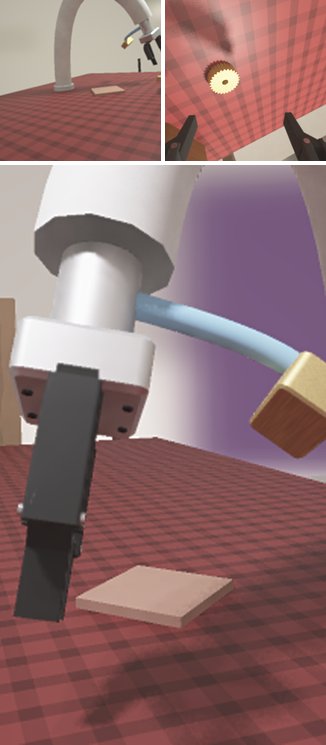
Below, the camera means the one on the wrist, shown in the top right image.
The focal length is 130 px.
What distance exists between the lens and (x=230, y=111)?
269 mm

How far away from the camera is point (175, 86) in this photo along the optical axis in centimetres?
18.5

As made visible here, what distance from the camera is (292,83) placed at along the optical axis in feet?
0.984

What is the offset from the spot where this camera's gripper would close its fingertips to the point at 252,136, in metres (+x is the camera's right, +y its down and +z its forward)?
(0.025, 0.120, 0.242)

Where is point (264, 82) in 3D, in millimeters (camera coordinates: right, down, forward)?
(37, 5, 259)

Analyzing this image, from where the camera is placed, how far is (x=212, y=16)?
0.151 metres

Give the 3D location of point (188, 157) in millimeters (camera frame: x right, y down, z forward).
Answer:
(-96, 131, 224)

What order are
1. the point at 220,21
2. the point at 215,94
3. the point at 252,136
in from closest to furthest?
the point at 220,21
the point at 215,94
the point at 252,136

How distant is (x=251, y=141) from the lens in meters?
0.399

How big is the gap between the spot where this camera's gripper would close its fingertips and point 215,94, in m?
0.100

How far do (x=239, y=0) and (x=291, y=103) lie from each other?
28.1 centimetres

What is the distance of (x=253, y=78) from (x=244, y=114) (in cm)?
10.1

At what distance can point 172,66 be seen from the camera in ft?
0.547

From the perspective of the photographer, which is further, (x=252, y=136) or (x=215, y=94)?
(x=252, y=136)

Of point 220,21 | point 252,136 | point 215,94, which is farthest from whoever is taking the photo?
point 252,136

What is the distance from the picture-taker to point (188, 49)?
0.162 meters

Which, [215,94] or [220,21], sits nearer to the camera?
[220,21]

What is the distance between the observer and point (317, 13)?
210 mm

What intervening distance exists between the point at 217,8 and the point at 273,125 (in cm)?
34.4

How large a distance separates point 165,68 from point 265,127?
11.95 inches

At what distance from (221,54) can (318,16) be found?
0.167 m

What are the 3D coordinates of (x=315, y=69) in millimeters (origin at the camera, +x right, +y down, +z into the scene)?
(158, -25, 303)

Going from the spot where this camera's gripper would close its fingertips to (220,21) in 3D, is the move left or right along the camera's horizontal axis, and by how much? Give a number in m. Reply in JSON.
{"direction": "left", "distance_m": 0.025}

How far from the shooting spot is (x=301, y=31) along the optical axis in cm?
21.9

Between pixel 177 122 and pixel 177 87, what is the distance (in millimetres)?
77
